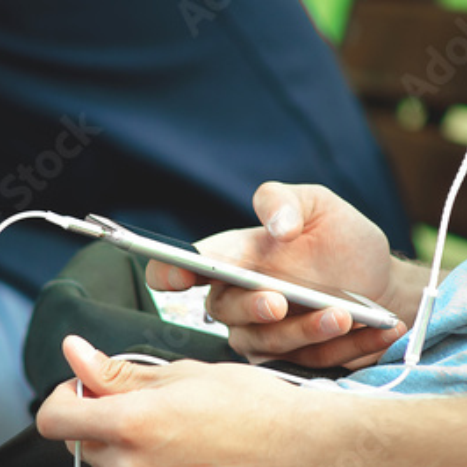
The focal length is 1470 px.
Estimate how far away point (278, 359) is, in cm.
67.8
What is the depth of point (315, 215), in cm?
69.1
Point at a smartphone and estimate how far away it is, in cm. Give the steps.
Position in the image: (230, 271)
Edge pixels: (76, 222), (395, 323)
Apparent span = sqrt((395 - 76)^2 + (323 - 222)^2) = 335 px
Actual span ≈ 14.0 cm
Depth = focal length * actual span / apparent span = 1470 * 14.0 / 335 = 61.4 cm
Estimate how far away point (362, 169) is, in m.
0.929
